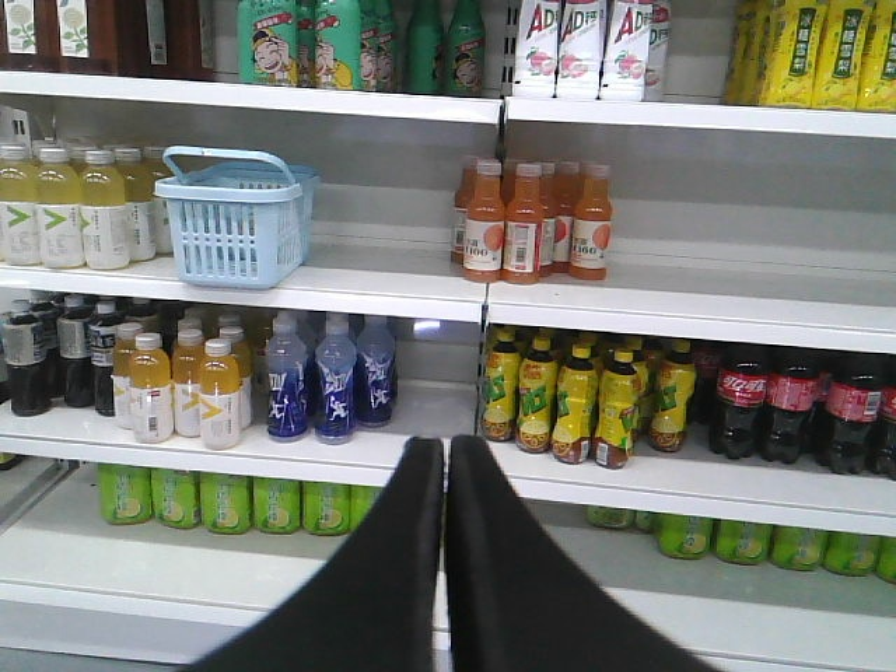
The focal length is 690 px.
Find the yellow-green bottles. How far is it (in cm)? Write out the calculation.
Location: (574, 399)
Endpoints: (569, 462), (583, 339)
Span in pixels = √((583 − 569)² + (462 − 339)²) = 124 px
True span ≈ 21.1 cm
Distance from the camera = focal length × true span ÷ span in pixels = 690 × 21.1 ÷ 124 = 117.4 cm
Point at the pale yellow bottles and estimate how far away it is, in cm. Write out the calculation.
Location: (65, 203)
Endpoints: (56, 147), (62, 267)
Span in pixels = √((62 − 56)² + (267 − 147)²) = 120 px
True span ≈ 18.3 cm
Distance from the camera = focal length × true span ÷ span in pixels = 690 × 18.3 ÷ 120 = 105.2 cm
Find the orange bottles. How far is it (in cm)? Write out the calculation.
Location: (525, 217)
Endpoints: (520, 283), (527, 163)
Span in pixels = √((527 − 520)² + (283 − 163)²) = 120 px
True span ≈ 19.6 cm
Distance from the camera = focal length × true span ÷ span in pixels = 690 × 19.6 ÷ 120 = 112.7 cm
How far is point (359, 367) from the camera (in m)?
1.246
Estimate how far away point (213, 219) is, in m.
1.005
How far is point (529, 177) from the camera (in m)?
1.119
